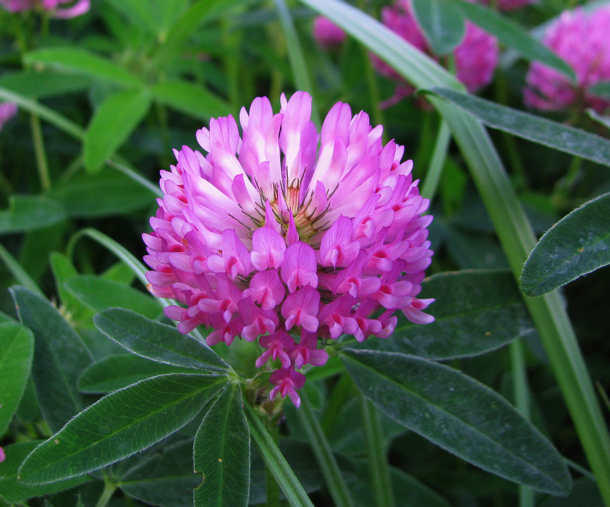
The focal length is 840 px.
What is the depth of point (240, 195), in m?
0.092
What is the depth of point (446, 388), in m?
0.097
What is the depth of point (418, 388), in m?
0.097
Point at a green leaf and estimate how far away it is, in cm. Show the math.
Location: (459, 417)
Edges: (343, 351), (570, 481)
Apparent span = √((570 − 343)² + (481 − 351)²) = 262 px
Actual span ≈ 3.0 cm
Depth = focal length × actual span ÷ apparent span = 840 × 3.0 ÷ 262 = 9.6 cm
